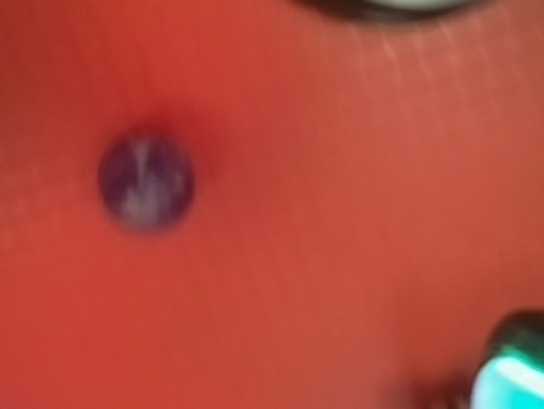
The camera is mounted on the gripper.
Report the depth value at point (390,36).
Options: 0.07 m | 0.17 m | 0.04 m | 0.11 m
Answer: 0.17 m
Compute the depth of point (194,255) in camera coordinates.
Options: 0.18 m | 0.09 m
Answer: 0.18 m
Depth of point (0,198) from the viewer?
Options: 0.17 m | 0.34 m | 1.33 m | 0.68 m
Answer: 0.17 m
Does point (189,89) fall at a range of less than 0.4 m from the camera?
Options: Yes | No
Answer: Yes
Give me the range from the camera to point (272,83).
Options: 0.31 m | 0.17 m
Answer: 0.17 m
